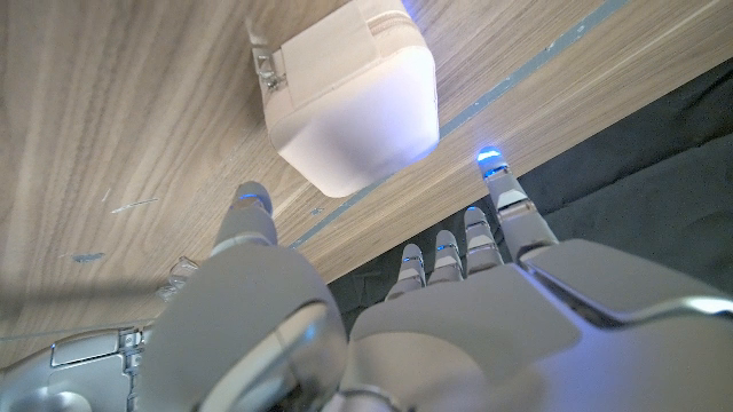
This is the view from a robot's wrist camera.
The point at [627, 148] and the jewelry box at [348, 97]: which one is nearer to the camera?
The jewelry box at [348, 97] is closest.
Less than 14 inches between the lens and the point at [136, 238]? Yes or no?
Yes.
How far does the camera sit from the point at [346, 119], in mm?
Close to 135 millimetres.
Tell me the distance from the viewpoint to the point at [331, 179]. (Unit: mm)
The point at [331, 179] sits about 177 millimetres away.
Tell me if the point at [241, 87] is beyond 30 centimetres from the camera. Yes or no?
No.
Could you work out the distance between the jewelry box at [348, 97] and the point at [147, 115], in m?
That's roughly 0.125 metres.
